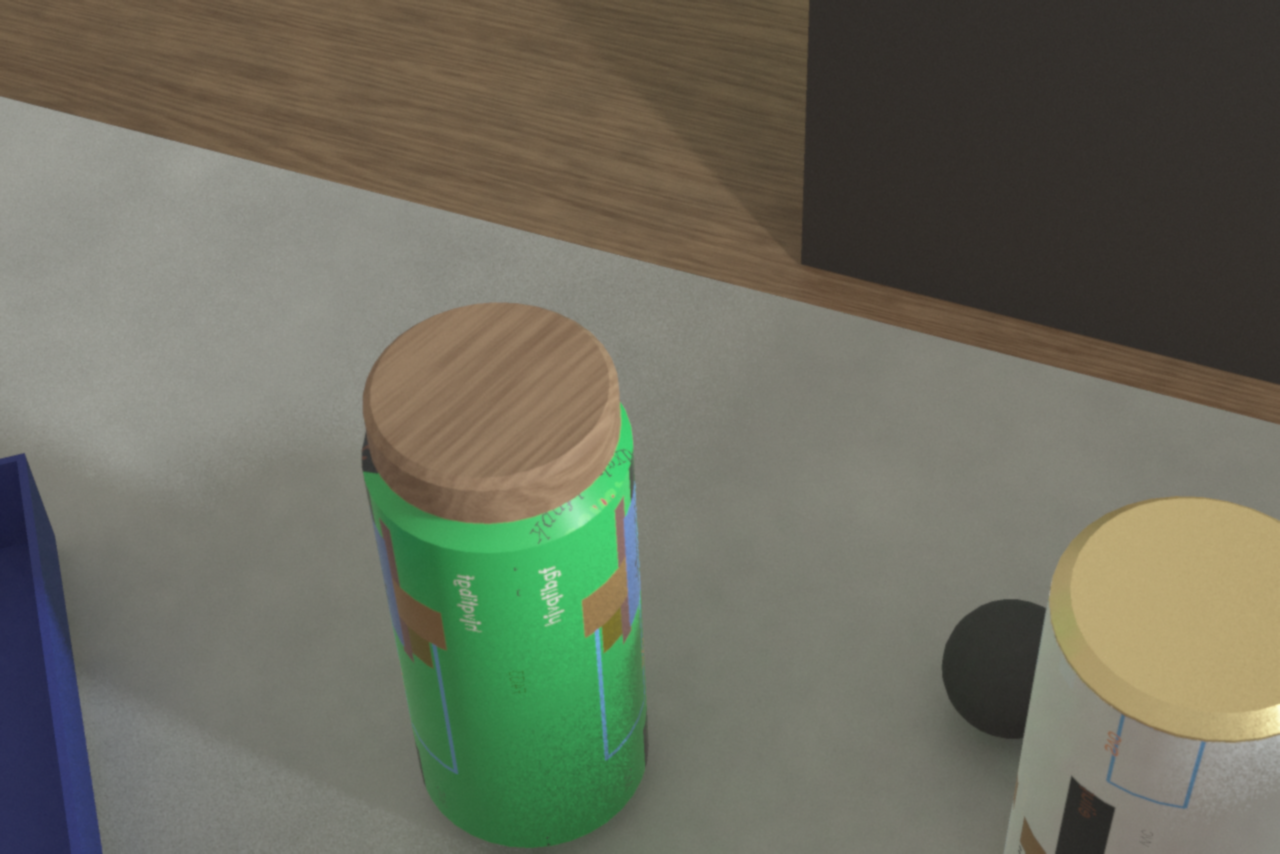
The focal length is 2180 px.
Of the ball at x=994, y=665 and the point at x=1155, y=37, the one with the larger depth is the point at x=1155, y=37.
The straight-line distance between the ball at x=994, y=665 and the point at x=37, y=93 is 174 cm.
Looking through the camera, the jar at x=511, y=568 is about 48 cm away.
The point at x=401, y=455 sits 47 cm from the camera.
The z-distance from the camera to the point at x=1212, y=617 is 47 cm.
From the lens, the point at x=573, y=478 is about 47 cm away.
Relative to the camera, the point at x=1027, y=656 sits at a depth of 57 cm.
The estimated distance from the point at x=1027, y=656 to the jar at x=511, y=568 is 16 cm.
